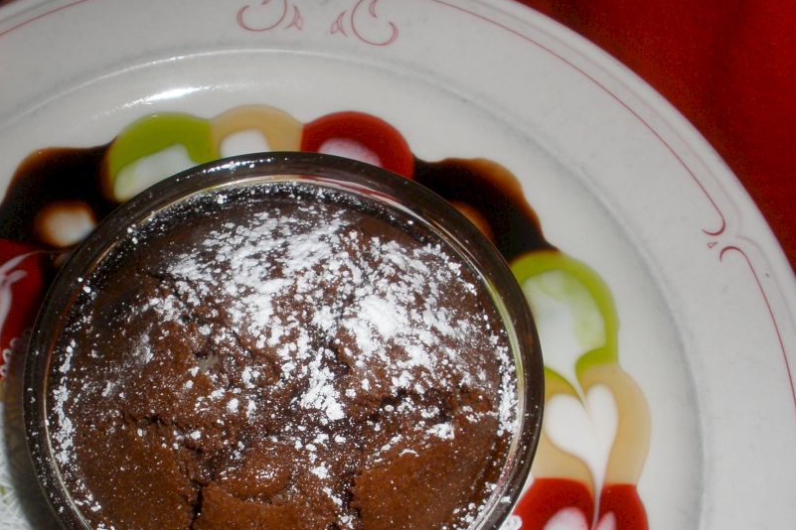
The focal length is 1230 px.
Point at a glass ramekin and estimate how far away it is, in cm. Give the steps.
Location: (355, 196)
Edge pixels: (29, 453), (526, 303)
Span in the image = sqrt((526 - 29)**2 + (453 - 303)**2) = 519 px
Actual span ~ 11.0 cm
Depth = focal length * actual span / span in the image = 1230 * 11.0 / 519 = 26.1 cm
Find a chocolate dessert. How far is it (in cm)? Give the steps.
Location: (279, 399)
Edge pixels: (47, 413), (512, 388)
Span in the image = sqrt((512 - 47)**2 + (413 - 388)**2) = 466 px
Actual span ~ 9.3 cm
Depth = focal length * actual span / span in the image = 1230 * 9.3 / 466 = 24.5 cm
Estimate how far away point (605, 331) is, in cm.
29.4
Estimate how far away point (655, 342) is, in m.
0.290
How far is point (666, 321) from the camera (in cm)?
28.9
